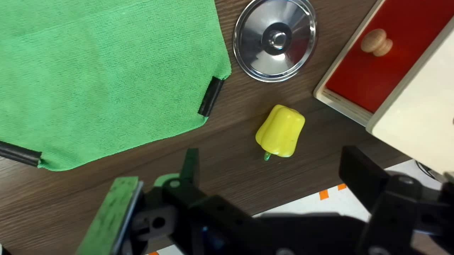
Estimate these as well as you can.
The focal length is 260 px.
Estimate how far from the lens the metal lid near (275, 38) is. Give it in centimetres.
28.6
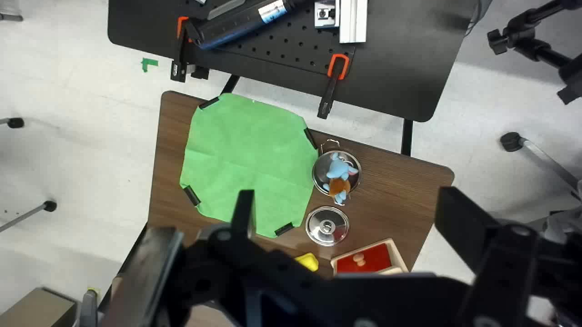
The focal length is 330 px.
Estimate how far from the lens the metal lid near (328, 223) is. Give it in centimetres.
74.4
